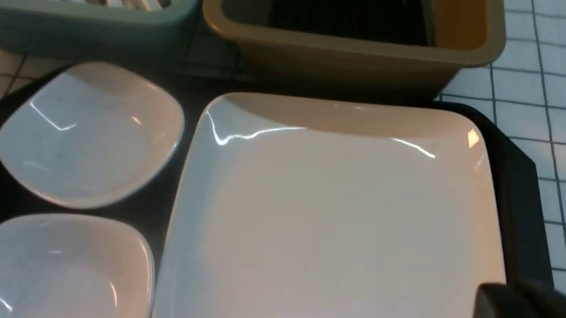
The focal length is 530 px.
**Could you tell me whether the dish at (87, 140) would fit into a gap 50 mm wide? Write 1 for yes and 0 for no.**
0

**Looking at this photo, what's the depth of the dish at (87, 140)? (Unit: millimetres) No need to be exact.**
About 429 mm.

